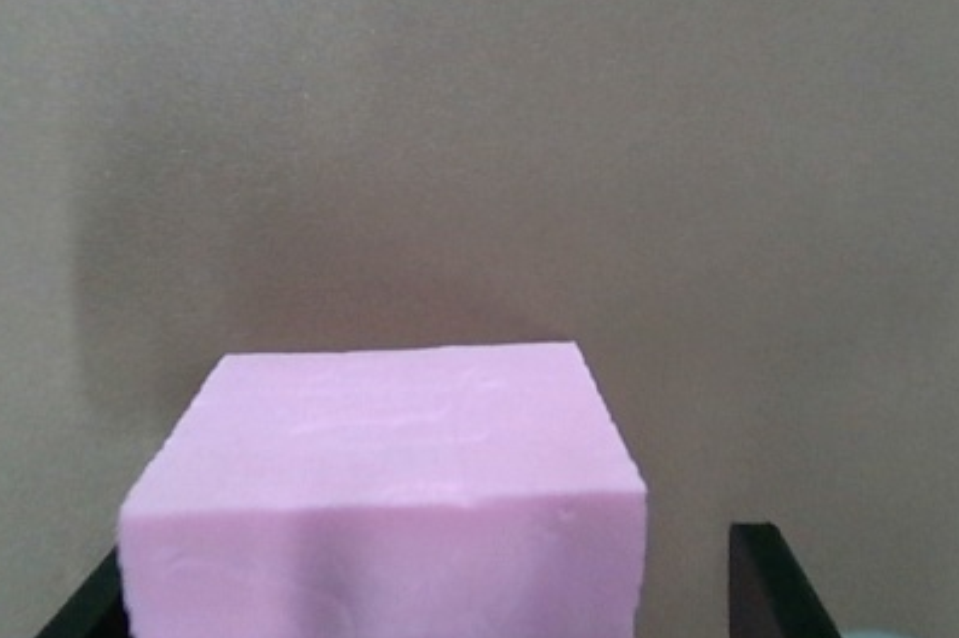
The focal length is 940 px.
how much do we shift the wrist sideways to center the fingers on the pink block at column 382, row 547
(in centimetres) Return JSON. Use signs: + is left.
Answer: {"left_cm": 0.5}
